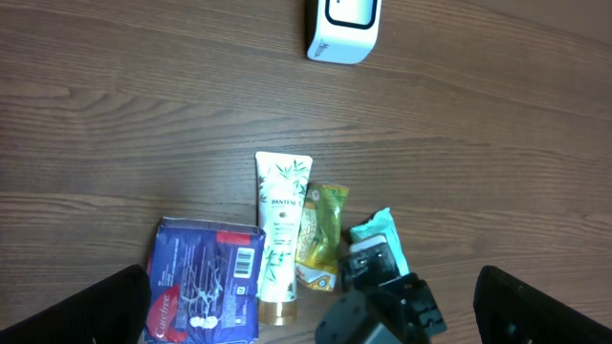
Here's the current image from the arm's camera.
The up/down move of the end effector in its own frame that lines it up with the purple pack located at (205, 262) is 6.4 inches down.
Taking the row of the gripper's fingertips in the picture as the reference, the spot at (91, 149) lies above it.
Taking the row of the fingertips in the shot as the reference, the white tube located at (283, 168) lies above it.
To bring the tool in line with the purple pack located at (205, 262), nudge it left.
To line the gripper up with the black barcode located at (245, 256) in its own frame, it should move 2.8 inches to the left and 6.6 inches down.
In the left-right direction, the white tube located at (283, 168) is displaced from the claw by 1.3 inches to the left.
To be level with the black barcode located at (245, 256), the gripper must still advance 8.0 inches.
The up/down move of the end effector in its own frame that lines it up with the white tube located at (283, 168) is 4.1 inches down.
